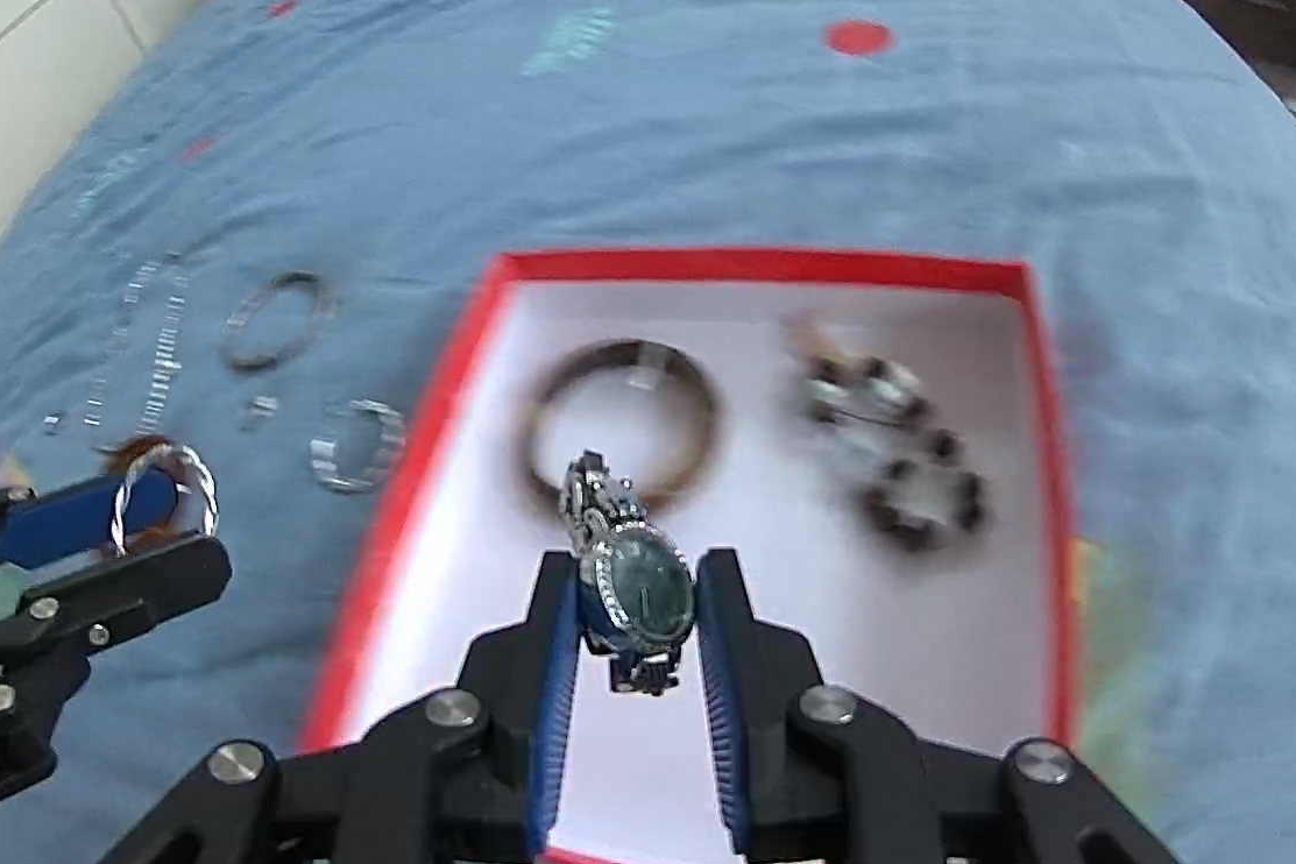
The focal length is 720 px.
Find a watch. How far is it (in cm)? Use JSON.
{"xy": [644, 590], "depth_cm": 11.4}
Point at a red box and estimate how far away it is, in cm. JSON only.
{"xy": [1046, 439], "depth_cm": 19.0}
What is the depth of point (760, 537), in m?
0.23
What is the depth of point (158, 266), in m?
0.42
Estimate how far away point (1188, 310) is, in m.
0.22
